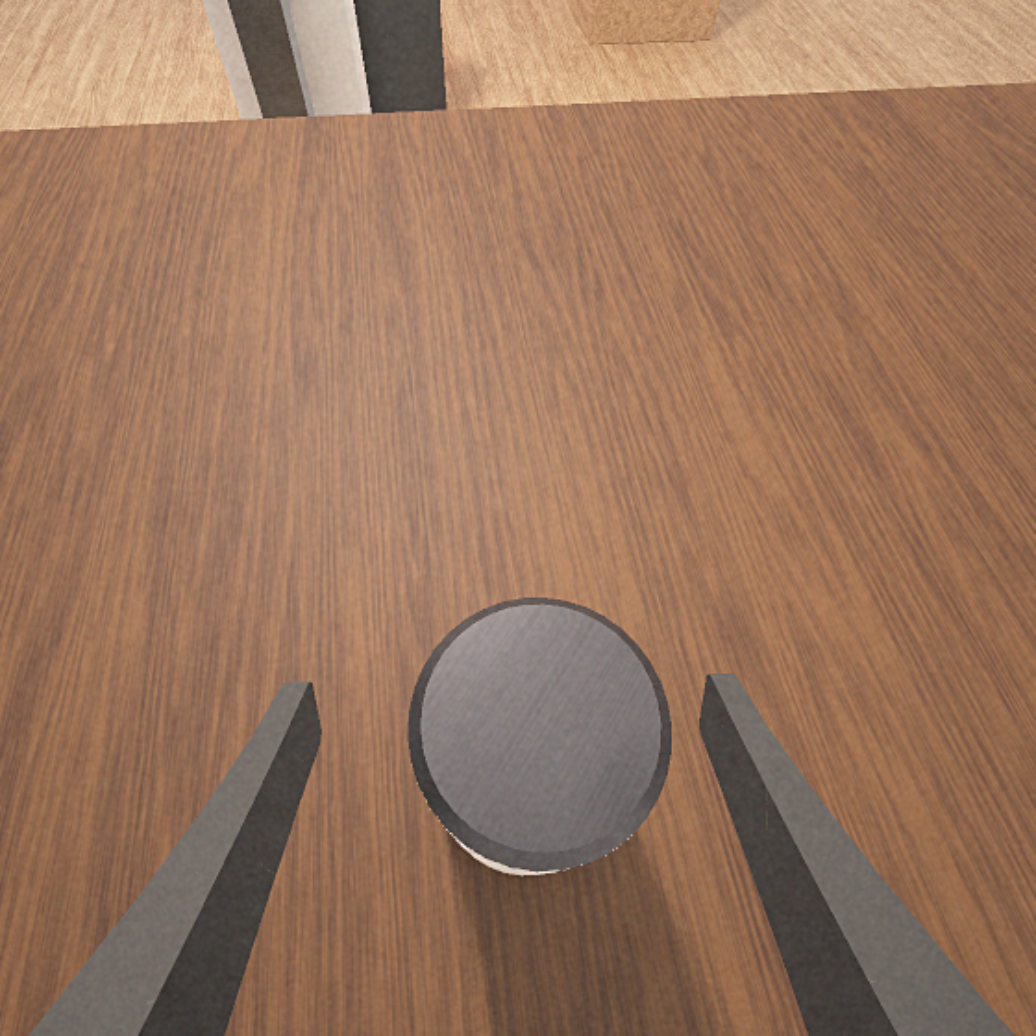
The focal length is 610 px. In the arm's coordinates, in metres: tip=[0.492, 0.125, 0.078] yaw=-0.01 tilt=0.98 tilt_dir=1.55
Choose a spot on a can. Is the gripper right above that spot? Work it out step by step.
Can: at (539, 735)
Where the gripper would land, going straight down: (507, 741)
Error right in the image ≈ 0.009 m
Error up in the image ≈ 0.002 m
Image right, in the arm's axes = (cos(yaw), sin(yaw)) = (cos(-0.01), sin(-0.01)) = (1.000, -0.010)
Image up, in the arm's axes = (-sin(yaw), cos(yaw)) = (0.010, 1.000)
Move = error right · image right + error up · image up = 0.009 · (1.000, -0.010) + 0.002 · (0.010, 1.000) = (0.009, 0.002) m
New position = tip + move = (0.492, 0.125) + (0.009, 0.002) = (0.501, 0.127) m
Distance to move = √(0.009² + 0.002²) = 0.009 m
Lined up (within 0.02 m)? 0.009 < 0.02, so yes
